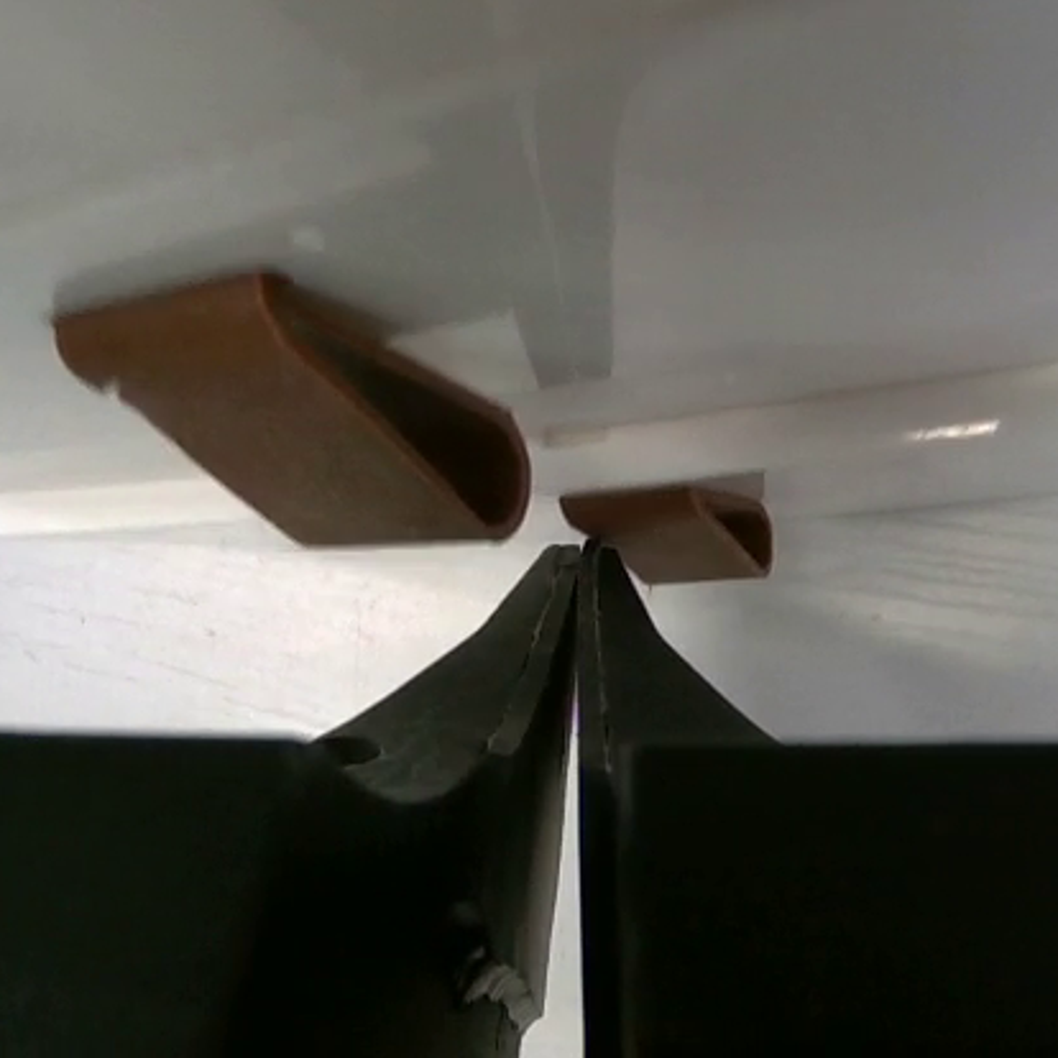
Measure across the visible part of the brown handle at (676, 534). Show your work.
Real span ≈ 2.7 cm
Edge pixels: (603, 542), (770, 524)
Span in the image = √((770 - 603)² + (542 - 524)²) = 168 px
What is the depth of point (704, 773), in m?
0.034
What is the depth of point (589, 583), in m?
0.131
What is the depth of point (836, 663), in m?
0.179
